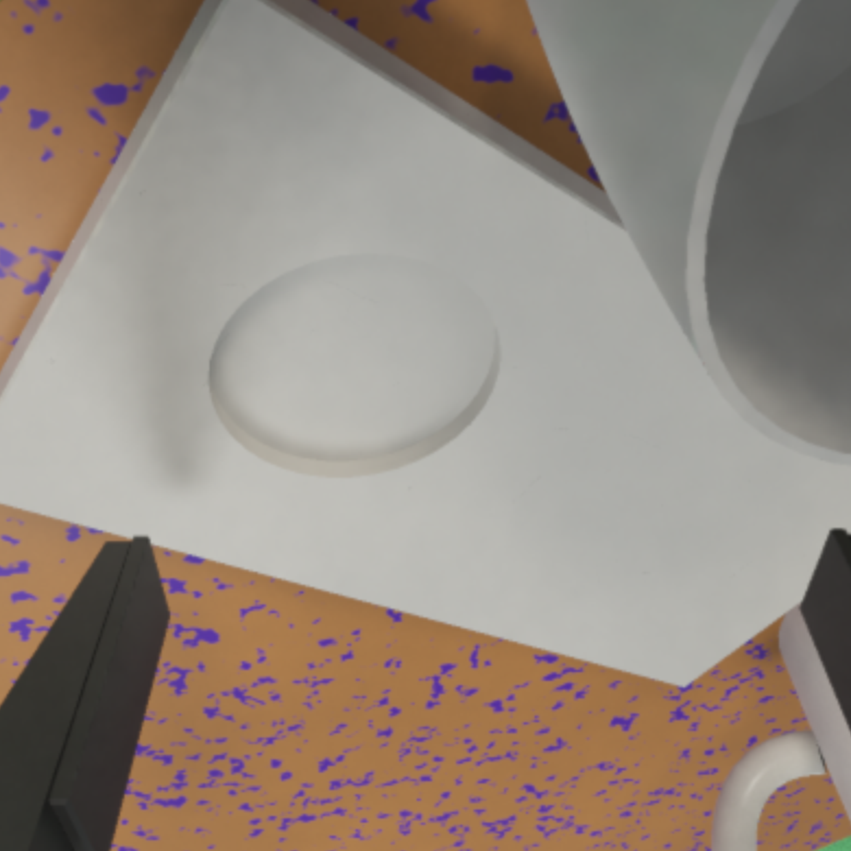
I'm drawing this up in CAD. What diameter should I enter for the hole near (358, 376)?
Roughly 4.3 centimetres.
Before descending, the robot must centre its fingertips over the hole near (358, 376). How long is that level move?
Roughly 2.5 centimetres.
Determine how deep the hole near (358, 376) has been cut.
Roughly 0.4 centimetres.
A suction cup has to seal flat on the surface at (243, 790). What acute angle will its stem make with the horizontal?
Roughly 90°.
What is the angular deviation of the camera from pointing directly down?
Roughly 45°.
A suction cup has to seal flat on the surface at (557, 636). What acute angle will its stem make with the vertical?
Roughly 0°.
